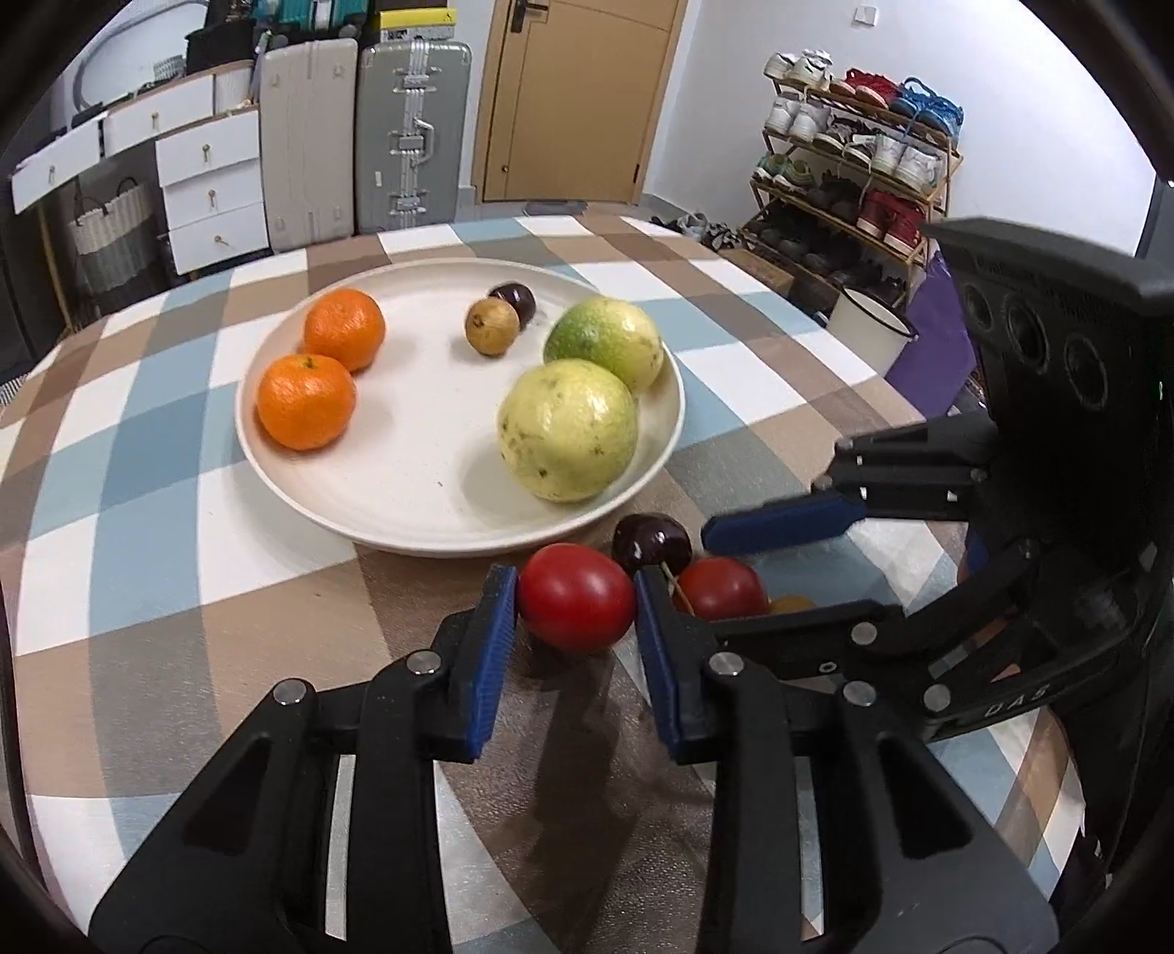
Relative to the green-yellow fruit located at x=609, y=332, the cream plate located at x=417, y=478 is on the left in the image.
If the robot picked up the dark cherry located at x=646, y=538, it would carry it to the cream plate located at x=417, y=478 by moving it to the left in the frame.
The answer for where the dark cherry is vertically in the image relative to the green-yellow fruit located at x=609, y=332 is down.
the on-screen vertical direction for getting the green-yellow fruit located at x=609, y=332 to the cream plate located at x=417, y=478 is down
